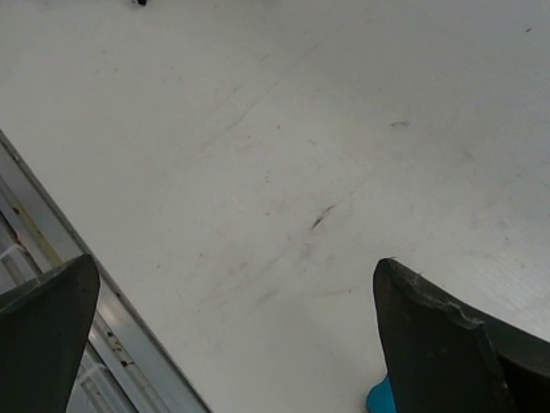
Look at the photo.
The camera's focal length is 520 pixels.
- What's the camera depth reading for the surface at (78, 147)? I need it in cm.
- About 51.3 cm.
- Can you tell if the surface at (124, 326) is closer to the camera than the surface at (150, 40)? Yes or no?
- yes
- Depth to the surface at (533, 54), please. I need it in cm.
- Somewhere near 47.2 cm.
